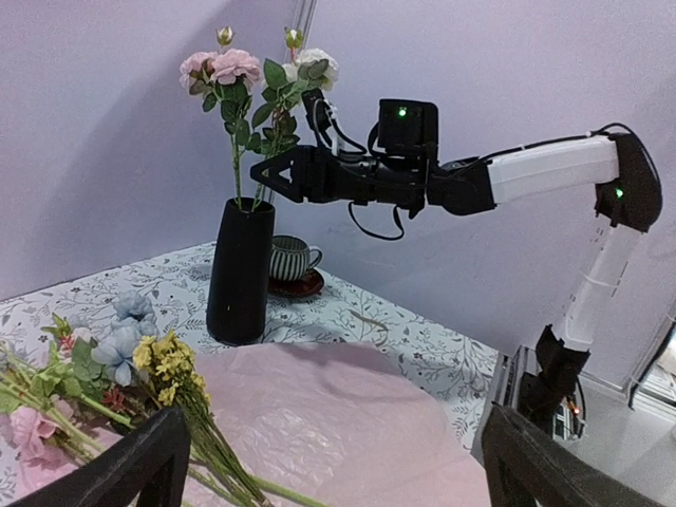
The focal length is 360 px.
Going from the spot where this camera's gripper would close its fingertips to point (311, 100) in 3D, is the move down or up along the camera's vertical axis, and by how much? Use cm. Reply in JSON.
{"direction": "up", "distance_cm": 23.2}

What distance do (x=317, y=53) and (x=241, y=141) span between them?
0.611 ft

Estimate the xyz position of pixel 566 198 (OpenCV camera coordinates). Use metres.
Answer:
(0.459, -0.101, 0.608)

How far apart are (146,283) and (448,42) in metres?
0.78

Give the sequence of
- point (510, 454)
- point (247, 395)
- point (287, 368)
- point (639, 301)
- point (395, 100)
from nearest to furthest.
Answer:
1. point (510, 454)
2. point (395, 100)
3. point (247, 395)
4. point (287, 368)
5. point (639, 301)

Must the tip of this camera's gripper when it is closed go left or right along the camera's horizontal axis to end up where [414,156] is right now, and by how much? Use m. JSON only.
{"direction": "right", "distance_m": 0.088}

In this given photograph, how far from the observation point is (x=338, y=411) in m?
0.43

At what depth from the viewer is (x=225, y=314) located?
20.02 inches

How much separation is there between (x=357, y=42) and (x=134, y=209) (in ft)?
2.02

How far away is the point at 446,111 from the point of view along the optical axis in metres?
0.69

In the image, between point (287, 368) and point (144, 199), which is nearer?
point (287, 368)

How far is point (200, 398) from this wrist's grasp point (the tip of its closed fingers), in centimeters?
31.6

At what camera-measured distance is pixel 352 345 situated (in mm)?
594

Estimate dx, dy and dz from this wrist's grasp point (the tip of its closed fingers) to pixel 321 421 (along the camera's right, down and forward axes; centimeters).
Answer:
(-1.7, 16.3, 31.9)

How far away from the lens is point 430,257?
0.79m

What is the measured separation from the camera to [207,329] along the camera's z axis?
1.779ft

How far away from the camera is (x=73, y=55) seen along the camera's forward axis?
401mm

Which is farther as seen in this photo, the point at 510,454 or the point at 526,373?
the point at 526,373

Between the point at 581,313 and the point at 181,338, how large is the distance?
59.0cm

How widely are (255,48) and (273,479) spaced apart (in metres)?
0.81

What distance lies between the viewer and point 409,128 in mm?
376

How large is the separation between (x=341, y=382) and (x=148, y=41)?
650 mm

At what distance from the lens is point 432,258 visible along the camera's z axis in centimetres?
78.3

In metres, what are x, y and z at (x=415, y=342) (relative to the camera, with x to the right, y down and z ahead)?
(0.151, 0.175, 0.647)

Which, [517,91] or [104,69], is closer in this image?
[104,69]

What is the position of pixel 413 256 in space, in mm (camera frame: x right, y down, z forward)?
(178, 16, 804)

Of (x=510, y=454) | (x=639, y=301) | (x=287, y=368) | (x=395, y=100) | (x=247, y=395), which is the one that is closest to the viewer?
(x=510, y=454)
